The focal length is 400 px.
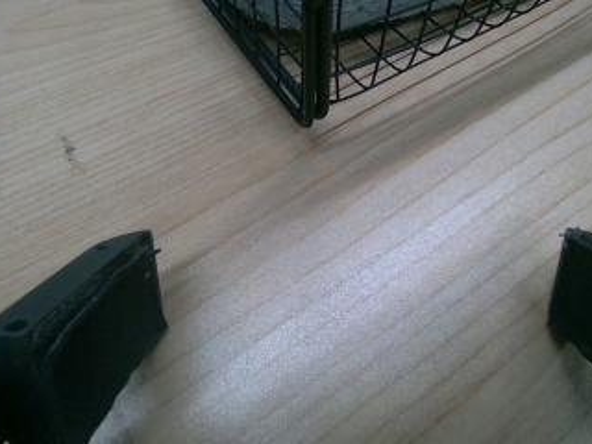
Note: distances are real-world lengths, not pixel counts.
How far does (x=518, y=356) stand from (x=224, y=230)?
78 mm

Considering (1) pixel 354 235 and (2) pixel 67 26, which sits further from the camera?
(2) pixel 67 26

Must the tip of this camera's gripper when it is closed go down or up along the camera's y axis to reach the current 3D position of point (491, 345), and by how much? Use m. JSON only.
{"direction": "down", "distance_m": 0.021}

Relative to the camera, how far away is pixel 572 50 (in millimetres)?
133

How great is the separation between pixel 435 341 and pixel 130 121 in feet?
0.35

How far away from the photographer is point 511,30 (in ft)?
0.45

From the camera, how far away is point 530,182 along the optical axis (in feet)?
0.36

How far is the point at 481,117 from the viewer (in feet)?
0.40

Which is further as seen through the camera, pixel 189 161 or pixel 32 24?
pixel 32 24

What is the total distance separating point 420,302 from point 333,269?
23mm

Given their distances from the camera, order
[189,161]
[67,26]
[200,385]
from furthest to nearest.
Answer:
[67,26], [189,161], [200,385]

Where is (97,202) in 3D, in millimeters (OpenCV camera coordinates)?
(-55, -5, 113)

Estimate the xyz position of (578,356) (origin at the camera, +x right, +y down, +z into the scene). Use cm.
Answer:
(6.5, 3.1, 8.8)

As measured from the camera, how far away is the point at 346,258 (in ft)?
0.34

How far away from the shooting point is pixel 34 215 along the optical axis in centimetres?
11.2

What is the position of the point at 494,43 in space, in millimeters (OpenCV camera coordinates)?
(69, -62, 136)

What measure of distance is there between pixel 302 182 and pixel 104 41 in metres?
0.09

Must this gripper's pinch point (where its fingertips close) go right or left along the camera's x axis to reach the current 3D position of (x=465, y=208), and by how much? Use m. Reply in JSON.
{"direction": "right", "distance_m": 0.032}

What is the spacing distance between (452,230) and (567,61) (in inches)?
3.13

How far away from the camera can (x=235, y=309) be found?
9.8cm

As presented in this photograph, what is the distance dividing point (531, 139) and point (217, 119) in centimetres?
9.5

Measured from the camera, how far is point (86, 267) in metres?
0.07

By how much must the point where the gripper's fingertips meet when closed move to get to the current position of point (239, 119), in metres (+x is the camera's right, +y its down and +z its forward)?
(-0.032, -0.039, 0.011)

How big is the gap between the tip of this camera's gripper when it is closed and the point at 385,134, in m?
0.04

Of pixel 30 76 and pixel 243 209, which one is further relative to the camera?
pixel 30 76

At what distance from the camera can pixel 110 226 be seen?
0.358 ft

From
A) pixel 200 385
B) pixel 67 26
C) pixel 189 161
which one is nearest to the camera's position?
pixel 200 385
